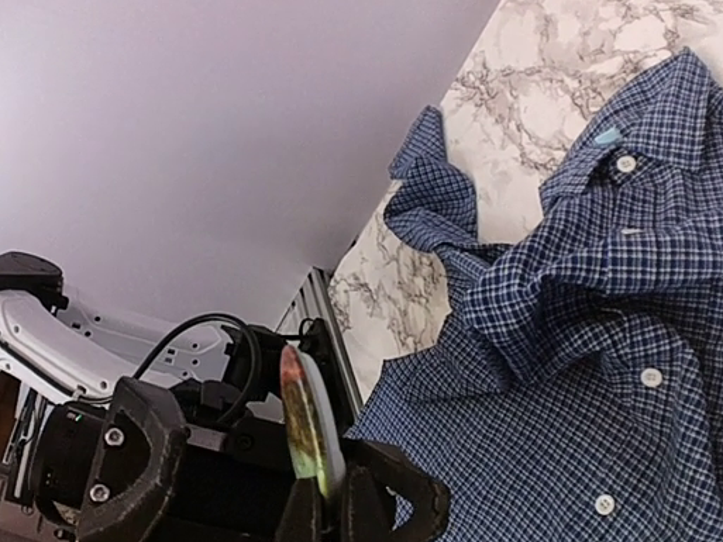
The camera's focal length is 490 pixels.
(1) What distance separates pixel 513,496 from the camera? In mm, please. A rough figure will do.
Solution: 307
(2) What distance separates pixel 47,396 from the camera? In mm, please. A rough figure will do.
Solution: 301
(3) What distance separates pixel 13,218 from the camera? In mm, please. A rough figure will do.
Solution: 608
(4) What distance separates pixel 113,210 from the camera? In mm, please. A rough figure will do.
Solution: 648
